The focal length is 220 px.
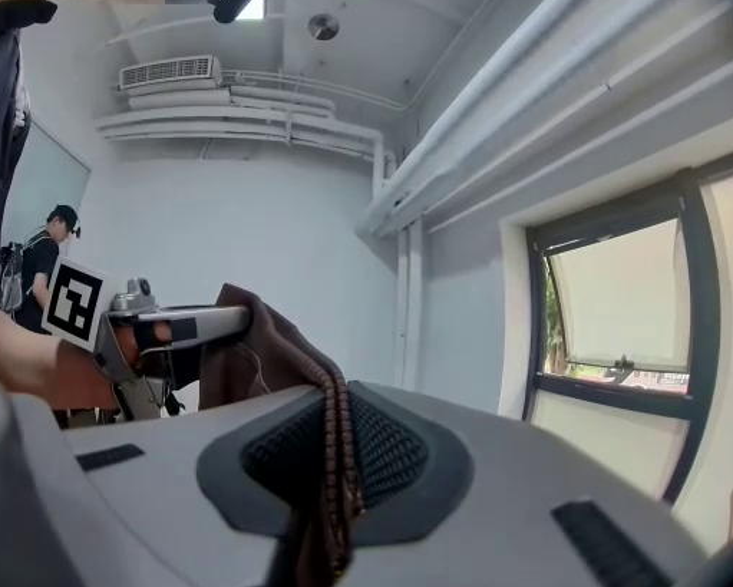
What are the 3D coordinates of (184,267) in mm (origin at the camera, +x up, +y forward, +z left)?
(212, 1538, 1621)

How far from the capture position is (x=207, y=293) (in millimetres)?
1606

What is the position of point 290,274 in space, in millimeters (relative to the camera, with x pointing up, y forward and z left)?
(163, 1847, 675)

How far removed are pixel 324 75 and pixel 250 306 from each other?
247.7 cm

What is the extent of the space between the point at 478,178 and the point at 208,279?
7.192 ft

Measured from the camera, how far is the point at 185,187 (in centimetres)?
153.9

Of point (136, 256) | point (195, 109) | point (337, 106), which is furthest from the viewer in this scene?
point (337, 106)

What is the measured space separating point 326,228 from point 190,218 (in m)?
1.323

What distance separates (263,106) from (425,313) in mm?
2278

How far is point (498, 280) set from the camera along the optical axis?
45.96 inches

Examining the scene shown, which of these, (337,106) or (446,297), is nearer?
(446,297)

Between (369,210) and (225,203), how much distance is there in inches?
53.15

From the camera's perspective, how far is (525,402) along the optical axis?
1140mm

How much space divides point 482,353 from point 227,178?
2.560 m

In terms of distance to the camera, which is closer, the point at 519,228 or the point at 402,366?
the point at 519,228

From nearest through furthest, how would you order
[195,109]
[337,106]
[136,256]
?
[195,109]
[136,256]
[337,106]

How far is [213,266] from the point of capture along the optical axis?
1.628 metres

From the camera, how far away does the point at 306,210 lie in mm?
1922

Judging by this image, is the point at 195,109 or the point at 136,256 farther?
the point at 136,256

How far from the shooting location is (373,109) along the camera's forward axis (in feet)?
6.243

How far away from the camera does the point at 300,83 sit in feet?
4.469

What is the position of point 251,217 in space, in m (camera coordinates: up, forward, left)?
(0.699, 1.752, 1.048)

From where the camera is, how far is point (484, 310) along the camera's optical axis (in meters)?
1.271
